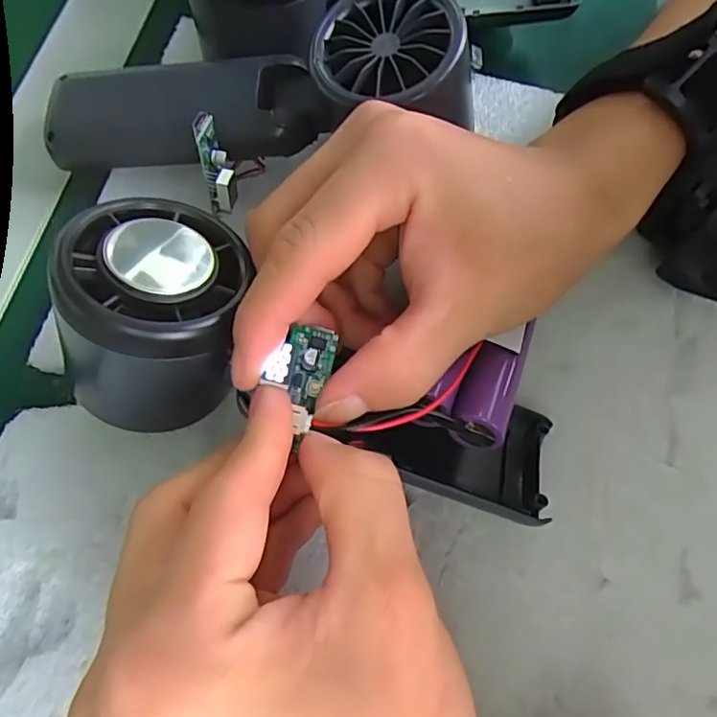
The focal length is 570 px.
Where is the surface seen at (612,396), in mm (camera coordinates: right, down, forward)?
(95, 14, 214)

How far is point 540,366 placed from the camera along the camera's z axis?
0.720 feet

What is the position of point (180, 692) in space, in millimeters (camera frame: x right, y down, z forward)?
(-31, 57, 98)

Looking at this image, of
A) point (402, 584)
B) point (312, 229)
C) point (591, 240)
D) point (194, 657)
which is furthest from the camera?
point (591, 240)

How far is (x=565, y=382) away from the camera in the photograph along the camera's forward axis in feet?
0.710

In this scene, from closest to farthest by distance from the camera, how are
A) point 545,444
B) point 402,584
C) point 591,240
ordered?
point 402,584 → point 591,240 → point 545,444

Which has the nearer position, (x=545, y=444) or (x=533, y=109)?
(x=545, y=444)

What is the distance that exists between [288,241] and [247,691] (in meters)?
0.100

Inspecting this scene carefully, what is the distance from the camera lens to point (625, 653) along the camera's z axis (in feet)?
0.602

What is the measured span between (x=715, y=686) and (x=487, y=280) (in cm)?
15.0

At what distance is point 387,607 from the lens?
11.8 centimetres

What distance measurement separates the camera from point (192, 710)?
0.319 feet

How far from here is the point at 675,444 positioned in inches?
8.23

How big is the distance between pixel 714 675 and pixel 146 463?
200 millimetres

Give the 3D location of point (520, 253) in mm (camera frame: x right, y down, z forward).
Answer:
(46, -30, 161)

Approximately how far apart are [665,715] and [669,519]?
2.39 inches

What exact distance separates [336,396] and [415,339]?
1.04 inches

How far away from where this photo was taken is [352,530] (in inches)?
4.96

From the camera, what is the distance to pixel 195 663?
3.92 inches

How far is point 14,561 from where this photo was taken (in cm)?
18.5

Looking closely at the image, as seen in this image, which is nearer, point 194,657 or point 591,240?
point 194,657

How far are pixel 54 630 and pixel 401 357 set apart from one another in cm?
14.3

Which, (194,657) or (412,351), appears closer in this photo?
(194,657)
